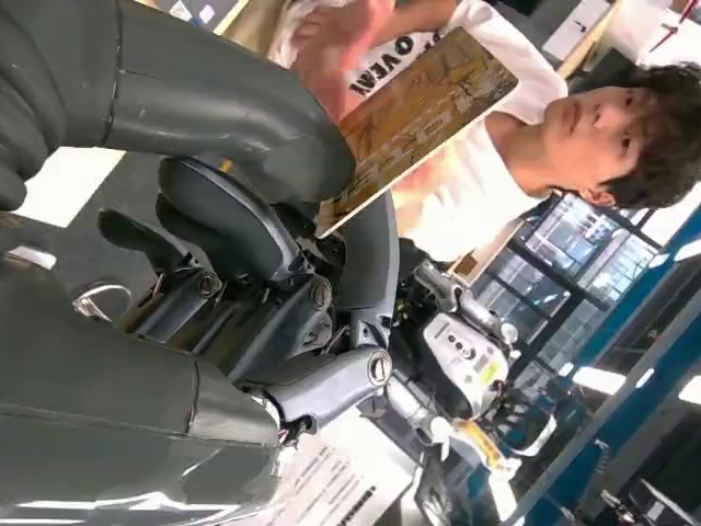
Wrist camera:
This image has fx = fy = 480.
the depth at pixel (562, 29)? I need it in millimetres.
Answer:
2517 millimetres.
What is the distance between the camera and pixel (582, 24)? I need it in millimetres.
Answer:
2471 millimetres.
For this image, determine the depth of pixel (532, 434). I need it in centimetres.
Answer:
185.4 centimetres.
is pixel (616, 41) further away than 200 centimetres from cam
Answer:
Yes.
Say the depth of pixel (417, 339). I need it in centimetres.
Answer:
195.6 centimetres.
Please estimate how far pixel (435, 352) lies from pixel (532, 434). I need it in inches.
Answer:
19.6 inches.
